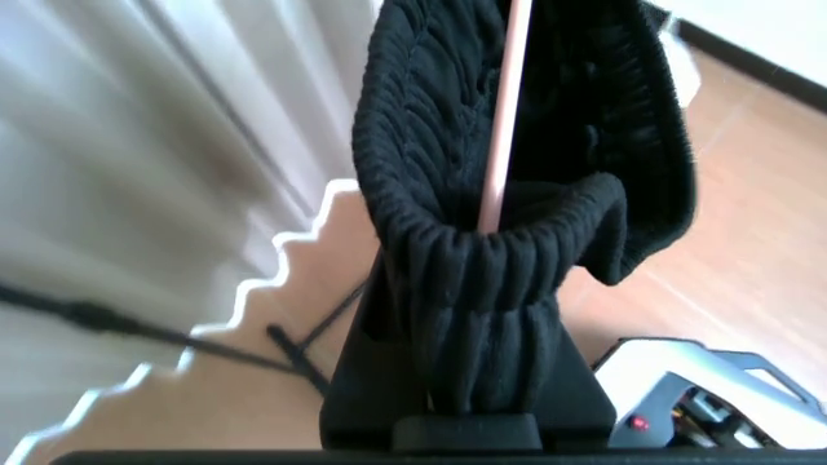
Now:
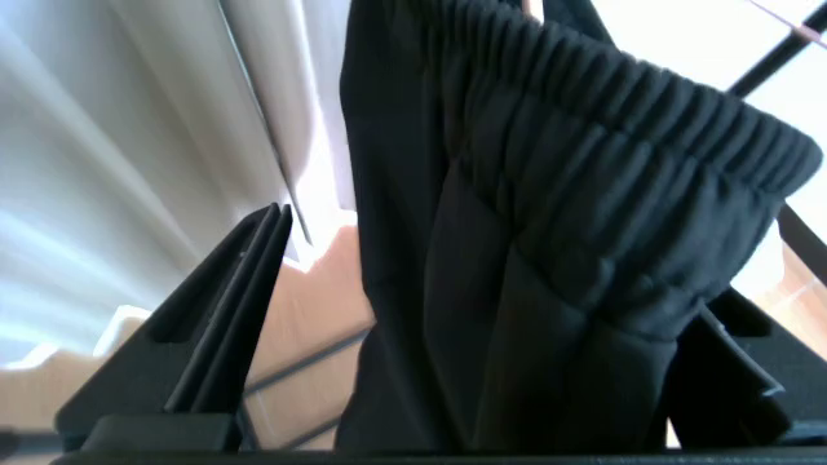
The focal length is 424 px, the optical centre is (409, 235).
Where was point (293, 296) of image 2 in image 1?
[313, 262]
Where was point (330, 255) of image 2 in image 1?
[331, 219]
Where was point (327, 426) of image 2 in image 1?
hidden
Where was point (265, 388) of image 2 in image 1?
[317, 338]
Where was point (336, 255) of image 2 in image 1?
[336, 217]
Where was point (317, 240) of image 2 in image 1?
[317, 210]
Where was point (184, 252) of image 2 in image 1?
[211, 247]
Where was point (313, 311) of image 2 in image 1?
[334, 268]
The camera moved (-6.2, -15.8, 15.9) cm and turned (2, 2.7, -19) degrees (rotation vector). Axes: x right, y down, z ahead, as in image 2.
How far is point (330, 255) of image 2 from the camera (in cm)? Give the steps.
In image 1: (331, 219)
Lens distortion: small
With the camera's turn undone = (331, 219) rotated by (-2, -2.7, 19) degrees = (318, 205)
Parallax in y = 205 - 255 = -50 px
Pixels from centre = 205 - 235 = -30 px
Depth = (focal length × move down - pixels from centre × move ahead) / parallax = (424 × (-15.8) - (-30) × 15.9) / (-50) = (-6699.2 - (-477)) / (-50) = -6222.2 / (-50) = 124.4 cm
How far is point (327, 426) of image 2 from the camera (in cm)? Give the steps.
In image 1: hidden, so can't triangulate
Estimated depth ≈ 105.1 cm
